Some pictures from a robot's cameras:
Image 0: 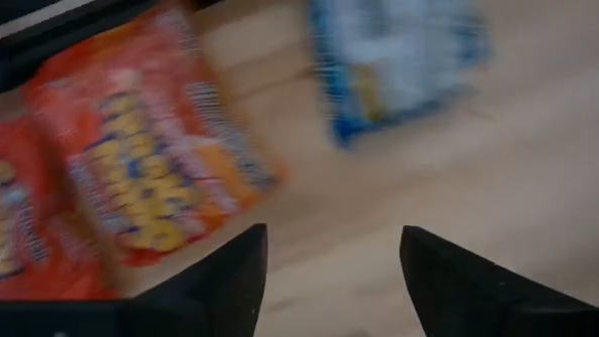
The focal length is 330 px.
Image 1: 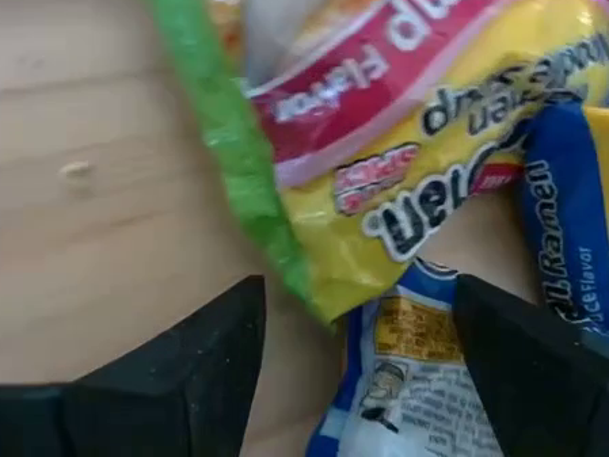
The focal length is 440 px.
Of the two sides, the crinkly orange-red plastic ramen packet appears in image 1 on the right.
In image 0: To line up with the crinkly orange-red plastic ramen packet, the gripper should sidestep left.
